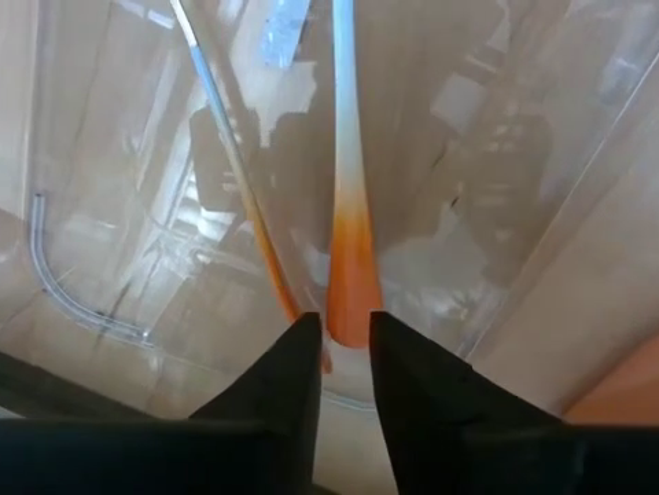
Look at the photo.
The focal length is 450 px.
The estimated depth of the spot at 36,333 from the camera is 15.3 cm.
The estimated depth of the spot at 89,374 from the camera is 15.9 cm.
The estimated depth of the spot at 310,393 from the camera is 7.0 cm.
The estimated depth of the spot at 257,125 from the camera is 12.2 cm.
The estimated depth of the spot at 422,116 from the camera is 12.0 cm.
